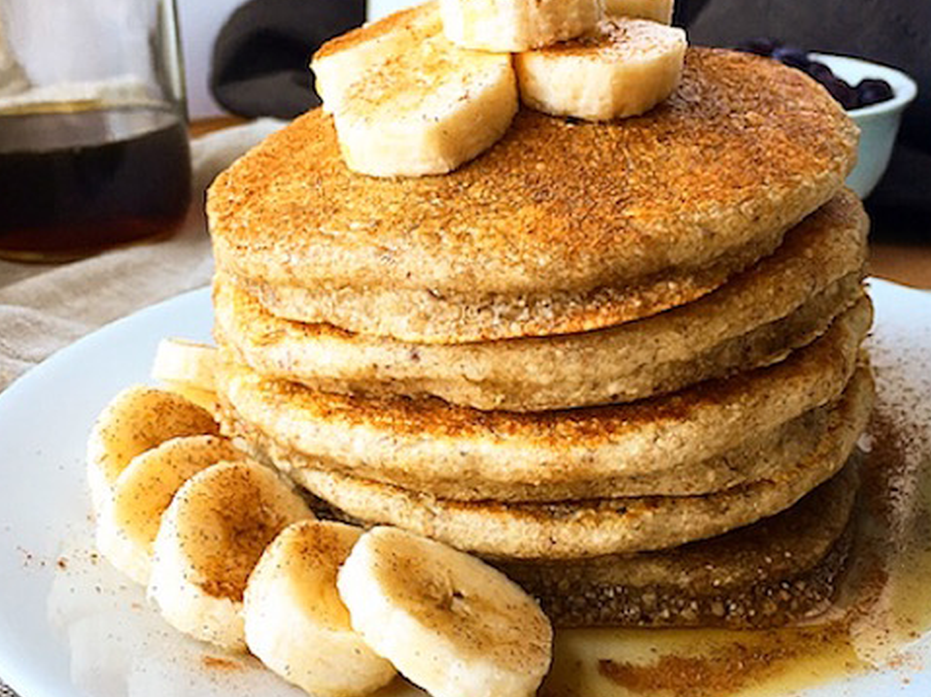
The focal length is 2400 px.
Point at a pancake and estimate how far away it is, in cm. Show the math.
Pixel: (535, 214)
Edges: (220, 266), (850, 156)
Size in pixels = √((850 - 220)² + (266 - 156)²) = 640 px
Physical size ≈ 12.1 cm
Depth = focal length × physical size / size in pixels = 2400 × 12.1 / 640 = 45.4 cm
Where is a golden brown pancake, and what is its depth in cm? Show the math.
Pixel: (570, 346)
Edges: (214, 299), (867, 381)
Size in pixels = √((867 - 214)² + (381 - 299)²) = 658 px
Physical size ≈ 12.5 cm
Depth = focal length × physical size / size in pixels = 2400 × 12.5 / 658 = 45.6 cm
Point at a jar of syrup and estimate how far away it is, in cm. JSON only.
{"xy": [49, 8], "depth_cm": 70.0}
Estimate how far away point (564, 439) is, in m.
0.450
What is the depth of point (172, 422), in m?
0.501
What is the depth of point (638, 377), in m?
0.452
